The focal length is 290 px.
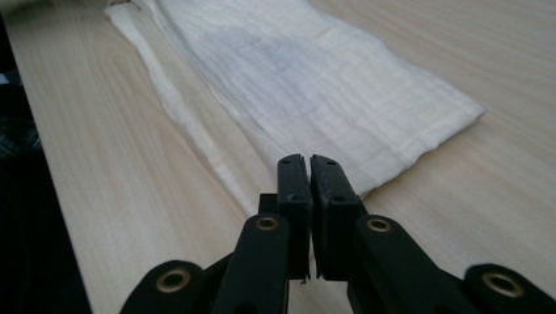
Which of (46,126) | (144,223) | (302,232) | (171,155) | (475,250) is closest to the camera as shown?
(302,232)

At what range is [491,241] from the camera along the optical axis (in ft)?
0.401

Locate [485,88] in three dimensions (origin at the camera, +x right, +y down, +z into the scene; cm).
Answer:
(12.6, -4.2, 17.2)

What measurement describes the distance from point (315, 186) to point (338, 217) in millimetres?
17

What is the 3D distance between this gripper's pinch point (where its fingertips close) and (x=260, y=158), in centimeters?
4.8

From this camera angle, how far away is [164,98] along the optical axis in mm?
195

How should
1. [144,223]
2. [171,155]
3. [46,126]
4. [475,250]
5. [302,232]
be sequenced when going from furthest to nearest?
[46,126] → [171,155] → [144,223] → [475,250] → [302,232]

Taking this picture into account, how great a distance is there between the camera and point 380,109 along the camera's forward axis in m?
0.166

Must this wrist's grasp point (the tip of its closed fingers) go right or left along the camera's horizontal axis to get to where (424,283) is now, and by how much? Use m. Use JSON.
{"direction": "right", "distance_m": 0.017}

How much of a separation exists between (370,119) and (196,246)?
11.6cm

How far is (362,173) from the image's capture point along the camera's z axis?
0.451ft

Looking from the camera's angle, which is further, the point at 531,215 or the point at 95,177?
the point at 95,177

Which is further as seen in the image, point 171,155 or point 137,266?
point 171,155

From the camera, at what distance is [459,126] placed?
15.4cm

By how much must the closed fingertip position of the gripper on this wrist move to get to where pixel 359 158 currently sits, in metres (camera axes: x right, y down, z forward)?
(0.033, -0.005, 0.032)

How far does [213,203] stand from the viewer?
14.6cm

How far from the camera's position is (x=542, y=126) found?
152 mm

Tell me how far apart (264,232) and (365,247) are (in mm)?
23

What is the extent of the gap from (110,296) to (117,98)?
13.4 cm

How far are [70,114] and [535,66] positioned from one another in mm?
308

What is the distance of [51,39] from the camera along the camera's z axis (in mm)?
258

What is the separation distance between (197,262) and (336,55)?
154mm

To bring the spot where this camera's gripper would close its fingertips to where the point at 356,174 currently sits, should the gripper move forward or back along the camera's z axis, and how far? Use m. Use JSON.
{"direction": "forward", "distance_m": 0.025}

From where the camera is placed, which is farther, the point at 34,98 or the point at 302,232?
the point at 34,98

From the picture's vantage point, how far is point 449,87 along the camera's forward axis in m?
0.169

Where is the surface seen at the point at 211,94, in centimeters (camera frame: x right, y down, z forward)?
(-4.4, -4.2, 19.2)

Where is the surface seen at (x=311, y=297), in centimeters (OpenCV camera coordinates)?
(1.4, 5.8, 11.6)
